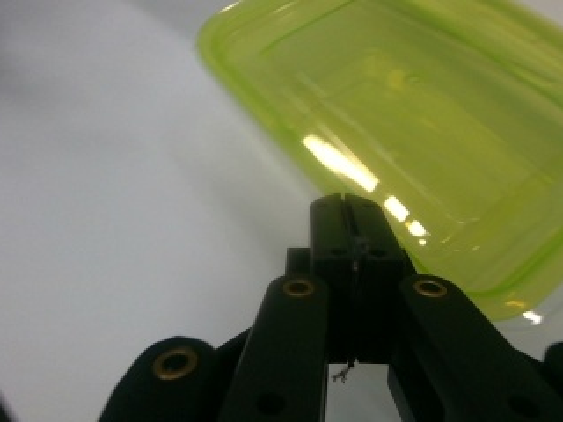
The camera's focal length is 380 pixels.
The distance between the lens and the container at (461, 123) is 177mm.
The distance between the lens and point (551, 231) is 148mm.
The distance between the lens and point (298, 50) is 212mm.
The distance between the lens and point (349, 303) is 78mm.
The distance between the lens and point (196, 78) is 211mm.
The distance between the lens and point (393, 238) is 84mm.
